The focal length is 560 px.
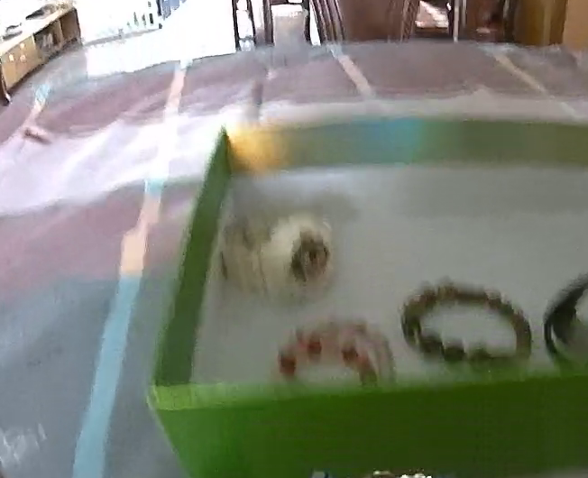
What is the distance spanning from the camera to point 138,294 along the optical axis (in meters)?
0.324

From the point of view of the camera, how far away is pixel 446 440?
0.177 metres

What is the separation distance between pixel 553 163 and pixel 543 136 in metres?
0.022

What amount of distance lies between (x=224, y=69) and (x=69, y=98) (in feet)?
0.649

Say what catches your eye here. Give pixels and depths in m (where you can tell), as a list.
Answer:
- white watch [285, 250]: 0.282 m
- brown bead bracelet [465, 324]
- red bead bracelet [333, 354]
- green box [475, 419]: 0.170 m

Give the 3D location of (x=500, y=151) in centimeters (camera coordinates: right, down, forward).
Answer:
(12.7, -5.9, 33.3)

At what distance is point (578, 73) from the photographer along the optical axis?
0.624 meters

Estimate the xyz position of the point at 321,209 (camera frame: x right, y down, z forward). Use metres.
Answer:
(0.017, -0.019, 0.356)

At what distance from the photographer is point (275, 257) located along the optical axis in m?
0.283

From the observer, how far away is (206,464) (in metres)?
0.184

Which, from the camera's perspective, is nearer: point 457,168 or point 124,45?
point 457,168

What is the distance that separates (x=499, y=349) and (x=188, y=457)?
0.161m

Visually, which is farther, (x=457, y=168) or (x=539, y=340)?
(x=457, y=168)

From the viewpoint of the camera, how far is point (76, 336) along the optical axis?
0.984ft

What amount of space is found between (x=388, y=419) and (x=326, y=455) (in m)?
0.029

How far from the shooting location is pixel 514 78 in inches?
23.64

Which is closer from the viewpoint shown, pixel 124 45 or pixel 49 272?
pixel 49 272

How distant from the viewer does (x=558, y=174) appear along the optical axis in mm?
338
